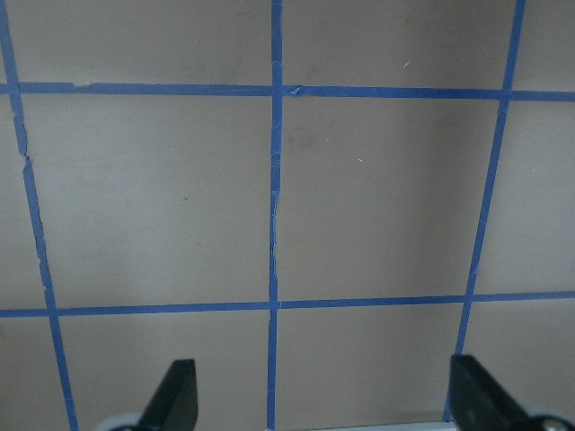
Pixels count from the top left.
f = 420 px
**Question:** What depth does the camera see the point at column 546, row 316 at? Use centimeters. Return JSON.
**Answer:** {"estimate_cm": 53}

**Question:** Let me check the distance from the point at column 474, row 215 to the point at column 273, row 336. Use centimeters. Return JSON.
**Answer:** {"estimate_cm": 27}

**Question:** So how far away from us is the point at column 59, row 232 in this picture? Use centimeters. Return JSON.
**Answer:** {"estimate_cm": 43}

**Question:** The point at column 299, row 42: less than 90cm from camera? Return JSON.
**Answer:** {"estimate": true}

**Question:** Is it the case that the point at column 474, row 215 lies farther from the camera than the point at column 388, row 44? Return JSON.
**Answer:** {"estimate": true}

